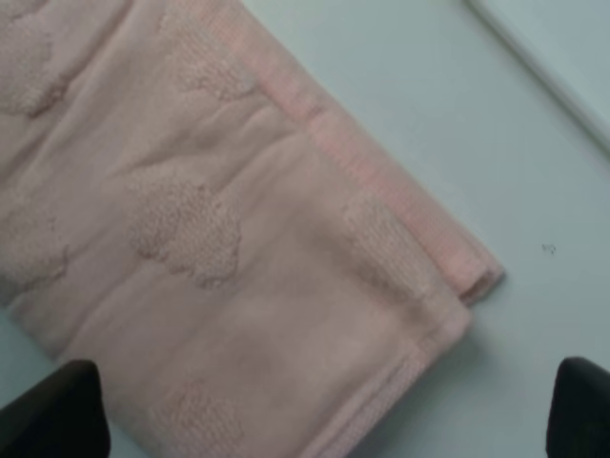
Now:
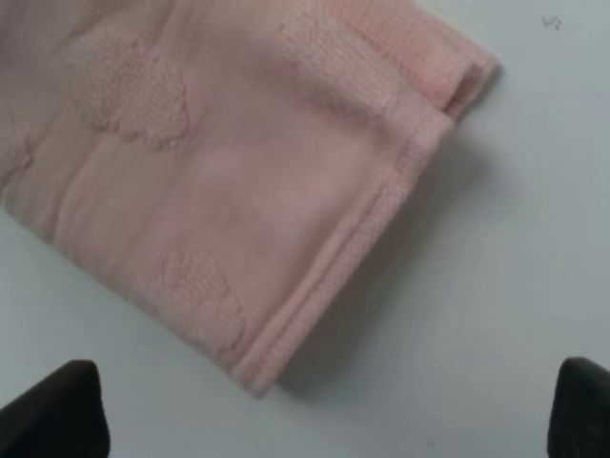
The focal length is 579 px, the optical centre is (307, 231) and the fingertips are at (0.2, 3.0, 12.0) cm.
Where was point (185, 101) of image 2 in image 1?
[237, 248]
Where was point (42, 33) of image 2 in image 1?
[107, 154]
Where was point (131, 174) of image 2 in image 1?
[164, 303]
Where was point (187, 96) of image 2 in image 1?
[240, 244]
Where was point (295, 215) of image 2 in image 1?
[320, 372]
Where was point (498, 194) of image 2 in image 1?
[490, 379]
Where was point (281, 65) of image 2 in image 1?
[338, 238]
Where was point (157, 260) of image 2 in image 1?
[174, 396]
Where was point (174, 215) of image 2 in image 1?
[198, 351]
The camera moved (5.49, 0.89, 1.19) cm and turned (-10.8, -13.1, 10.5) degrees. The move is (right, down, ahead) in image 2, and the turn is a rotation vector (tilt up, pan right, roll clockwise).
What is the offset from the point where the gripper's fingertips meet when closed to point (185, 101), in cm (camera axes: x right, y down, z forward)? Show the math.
Same point in image 1: (237, 248)
Lens distortion: small
Without the rotation = (237, 248) rotated by (10.8, 13.1, -10.5) degrees = (364, 139)
Disparity in x = 364 − 185 = 179 px
Pixels from centre = 364 − 307 = 57 px
Depth = (focal length × move right − pixels from centre × move ahead) ÷ disparity = (579 × 5.49 − 57 × 1.19) ÷ 179 = (3178.71 − 67.83) ÷ 179 = 3110.88 ÷ 179 = 17.4 cm
Right of the camera = (x − centre x) × depth ÷ focal length = (185 − 307) × 17.4 ÷ 579 = -3.7 cm
Down from the camera = (y − centre y) × depth ÷ focal length = (101 − 231) × 17.4 ÷ 579 = -3.9 cm
Offset = (right, down, depth) − fingertips = (-3.7, -3.9, 17.4) − (0.2, 3.0, 12.0) = (-3.9, -6.9, 5.4) cm
Between the fingers? no
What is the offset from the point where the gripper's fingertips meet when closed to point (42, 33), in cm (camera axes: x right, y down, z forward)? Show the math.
Same point in image 1: (107, 154)
Lens distortion: small
Without the rotation = (107, 154) rotated by (10.8, 13.1, -10.5) degrees = (221, 72)
Disparity in x = 221 − 42 = 179 px
Pixels from centre = 221 − 307 = -86 px
Depth = (focal length × move right − pixels from centre × move ahead) ÷ disparity = (579 × 5.49 − (-86) × 1.19) ÷ 179 = (3178.71 − (-102.34)) ÷ 179 = 3281.05 ÷ 179 = 18.3 cm
Right of the camera ≈ -8.3 cm
Down from the camera ≈ -6.1 cm
Offset = (right, down, depth) − fingertips = (-8.3, -6.1, 18.3) − (0.2, 3.0, 12.0) = (-8.5, -9.1, 6.3) cm
Between the fingers? no
